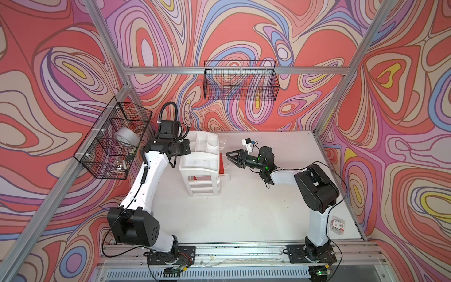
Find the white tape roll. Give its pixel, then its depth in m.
(126, 135), 0.749 m
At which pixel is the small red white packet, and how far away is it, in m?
(337, 224), 0.811 m
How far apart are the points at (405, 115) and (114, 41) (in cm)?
126.3
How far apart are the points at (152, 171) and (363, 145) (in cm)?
94.8
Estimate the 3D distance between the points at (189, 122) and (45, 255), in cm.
89.5
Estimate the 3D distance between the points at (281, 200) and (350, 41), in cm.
85.1
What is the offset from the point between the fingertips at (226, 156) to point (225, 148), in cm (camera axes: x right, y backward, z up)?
-0.4, -8.4, 3.8
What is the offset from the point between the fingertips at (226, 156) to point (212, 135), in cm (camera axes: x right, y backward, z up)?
-7.0, -2.1, 10.6
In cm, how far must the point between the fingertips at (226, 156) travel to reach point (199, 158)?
13.5
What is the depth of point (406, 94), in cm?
64.2
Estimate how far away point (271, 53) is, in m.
0.877
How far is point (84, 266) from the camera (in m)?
0.668
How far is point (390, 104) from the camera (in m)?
0.706
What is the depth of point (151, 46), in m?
0.839
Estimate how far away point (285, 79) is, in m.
0.987
